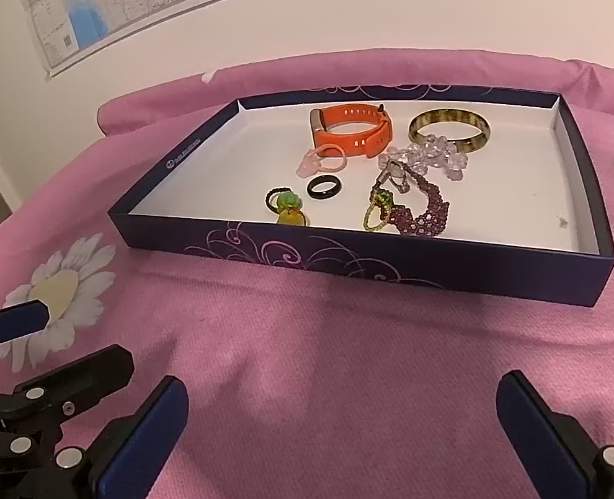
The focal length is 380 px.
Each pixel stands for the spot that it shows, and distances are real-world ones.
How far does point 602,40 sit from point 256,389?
1.307 ft

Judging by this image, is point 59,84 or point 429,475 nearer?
point 429,475

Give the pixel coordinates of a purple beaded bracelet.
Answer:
(421, 209)

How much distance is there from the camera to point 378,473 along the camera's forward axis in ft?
0.372

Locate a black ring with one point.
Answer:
[324, 186]

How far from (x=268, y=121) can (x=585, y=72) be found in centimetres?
30.8

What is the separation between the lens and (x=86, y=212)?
32.9 centimetres

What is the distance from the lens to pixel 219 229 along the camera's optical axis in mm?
198

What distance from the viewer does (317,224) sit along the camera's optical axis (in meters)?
0.221

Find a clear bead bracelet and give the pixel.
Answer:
[428,157]

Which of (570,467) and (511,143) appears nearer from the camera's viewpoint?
(570,467)

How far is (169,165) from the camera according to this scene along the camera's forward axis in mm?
291

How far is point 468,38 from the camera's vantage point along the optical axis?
0.305m

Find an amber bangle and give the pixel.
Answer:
(449, 131)

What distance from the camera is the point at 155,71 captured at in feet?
1.639

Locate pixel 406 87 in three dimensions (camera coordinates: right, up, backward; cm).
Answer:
(7.9, 13.4, -28.4)

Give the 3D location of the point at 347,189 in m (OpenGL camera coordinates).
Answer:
(0.026, 0.038, -0.240)

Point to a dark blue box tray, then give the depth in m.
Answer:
(362, 263), 0.174 m

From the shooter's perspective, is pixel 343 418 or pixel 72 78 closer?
pixel 343 418

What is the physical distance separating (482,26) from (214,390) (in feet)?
1.211

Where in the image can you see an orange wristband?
[353, 129]

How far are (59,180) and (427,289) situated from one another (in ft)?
1.643

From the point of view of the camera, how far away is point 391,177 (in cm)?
23.5
